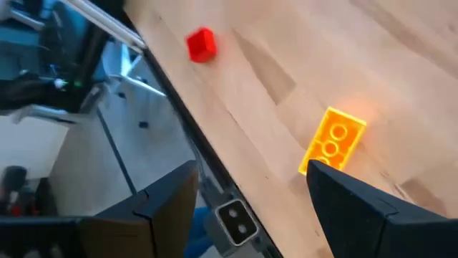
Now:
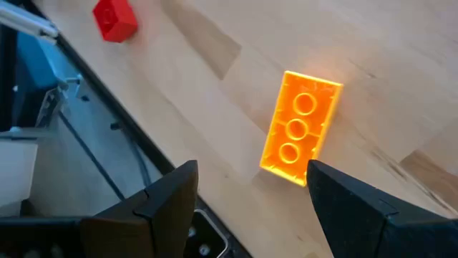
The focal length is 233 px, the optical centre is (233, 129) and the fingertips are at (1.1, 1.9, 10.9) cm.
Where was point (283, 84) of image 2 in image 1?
[325, 116]
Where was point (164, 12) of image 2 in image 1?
[240, 49]
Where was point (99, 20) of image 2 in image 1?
[190, 45]
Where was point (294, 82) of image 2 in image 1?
[333, 115]
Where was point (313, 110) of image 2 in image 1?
[343, 137]
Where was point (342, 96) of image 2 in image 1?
[365, 131]
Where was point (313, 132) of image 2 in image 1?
[342, 152]
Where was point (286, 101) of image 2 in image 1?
[325, 128]
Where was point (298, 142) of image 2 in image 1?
[329, 158]
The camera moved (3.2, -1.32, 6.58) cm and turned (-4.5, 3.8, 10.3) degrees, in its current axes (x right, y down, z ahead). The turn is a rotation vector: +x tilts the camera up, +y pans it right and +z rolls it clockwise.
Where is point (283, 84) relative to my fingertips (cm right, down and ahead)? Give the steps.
Same point in image 1: (325, 116)
Lens distortion: small
With the camera's turn undone = (325, 116) rotated by (4.5, -3.8, -10.3) degrees = (303, 83)
Disparity in x = 303 - 283 = 20 px
Pixels from centre = 303 - 233 = 70 px
Depth = (focal length * move right - pixels from centre * move ahead) / disparity = (233 * 3.2 - 70 * 6.58) / 20 = (745.6 - 460.6) / 20 = 285 / 20 = 14.2 cm
Right of the camera = (x - centre x) * depth / focal length = (283 - 233) * 14.2 / 233 = 3.0 cm
Down from the camera = (y - centre y) * depth / focal length = (84 - 129) * 14.2 / 233 = -2.7 cm
From the fingertips = (right, down, depth) - fingertips = (3.0, -2.7, 14.2) - (1.1, 1.9, 10.9) = (1.9, -4.6, 3.3) cm
Between the fingers? no
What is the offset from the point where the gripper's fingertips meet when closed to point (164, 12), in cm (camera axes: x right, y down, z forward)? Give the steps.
Same point in image 1: (240, 49)
Lens distortion: small
With the camera's turn undone = (240, 49) rotated by (4.5, -3.8, -10.3) degrees = (208, 29)
Disparity in x = 208 - 164 = 44 px
Pixels from centre = 208 - 233 = -25 px
Depth = (focal length * move right - pixels from centre * move ahead) / disparity = (233 * 3.2 - (-25) * 6.58) / 44 = (745.6 - (-164.5)) / 44 = 910.1 / 44 = 20.7 cm
Right of the camera = (x - centre x) * depth / focal length = (164 - 233) * 20.7 / 233 = -6.1 cm
Down from the camera = (y - centre y) * depth / focal length = (12 - 129) * 20.7 / 233 = -10.4 cm
From the fingertips = (right, down, depth) - fingertips = (-6.1, -10.4, 20.7) - (1.1, 1.9, 10.9) = (-7.2, -12.3, 9.8) cm
Between the fingers? no
